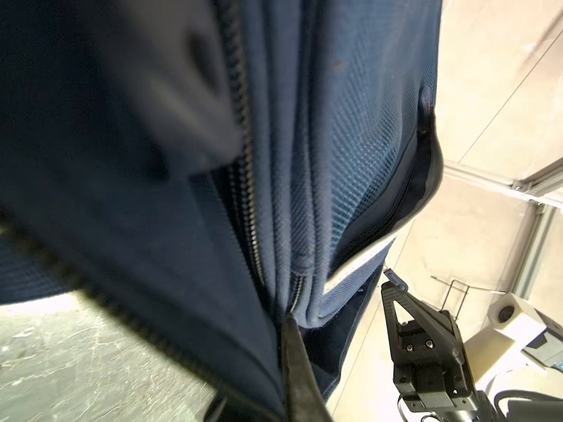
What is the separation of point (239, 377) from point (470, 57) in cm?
61.0

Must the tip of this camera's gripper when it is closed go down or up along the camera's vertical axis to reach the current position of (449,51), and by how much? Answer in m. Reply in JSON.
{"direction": "up", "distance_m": 0.332}

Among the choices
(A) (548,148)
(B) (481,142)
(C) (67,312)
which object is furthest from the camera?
(B) (481,142)

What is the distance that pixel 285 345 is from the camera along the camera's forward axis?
0.273ft

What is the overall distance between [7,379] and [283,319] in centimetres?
12.8

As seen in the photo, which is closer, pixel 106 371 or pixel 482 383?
pixel 106 371

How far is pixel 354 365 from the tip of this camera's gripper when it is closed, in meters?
0.848

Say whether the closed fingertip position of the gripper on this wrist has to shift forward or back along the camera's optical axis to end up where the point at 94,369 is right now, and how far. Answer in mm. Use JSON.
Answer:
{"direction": "forward", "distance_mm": 48}

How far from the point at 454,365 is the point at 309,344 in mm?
141

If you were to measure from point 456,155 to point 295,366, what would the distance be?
0.879 meters

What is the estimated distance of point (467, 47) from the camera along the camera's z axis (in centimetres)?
43.0

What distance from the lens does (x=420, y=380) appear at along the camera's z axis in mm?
247

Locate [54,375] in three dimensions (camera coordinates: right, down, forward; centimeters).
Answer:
(-12.0, 8.1, 12.4)

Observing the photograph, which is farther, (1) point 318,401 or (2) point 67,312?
(2) point 67,312

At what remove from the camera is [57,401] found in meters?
0.132

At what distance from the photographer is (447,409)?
24.8cm

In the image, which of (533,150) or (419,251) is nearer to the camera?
(533,150)

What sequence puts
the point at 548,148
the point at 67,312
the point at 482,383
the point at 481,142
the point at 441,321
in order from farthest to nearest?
the point at 481,142, the point at 548,148, the point at 441,321, the point at 482,383, the point at 67,312

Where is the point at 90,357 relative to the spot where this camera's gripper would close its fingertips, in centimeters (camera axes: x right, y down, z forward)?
(-10.9, 3.4, 4.3)

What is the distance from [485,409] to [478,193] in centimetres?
71.8

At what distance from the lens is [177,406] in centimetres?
25.1

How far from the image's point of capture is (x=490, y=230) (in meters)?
0.742

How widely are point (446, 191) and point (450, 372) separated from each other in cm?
71.4

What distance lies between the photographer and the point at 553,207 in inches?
27.04

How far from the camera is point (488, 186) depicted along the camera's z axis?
76.0 centimetres

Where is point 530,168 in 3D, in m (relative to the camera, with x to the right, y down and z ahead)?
(0.658, -0.106, 0.641)

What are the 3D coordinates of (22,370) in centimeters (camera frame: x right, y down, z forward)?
(-12.1, 7.0, 11.0)
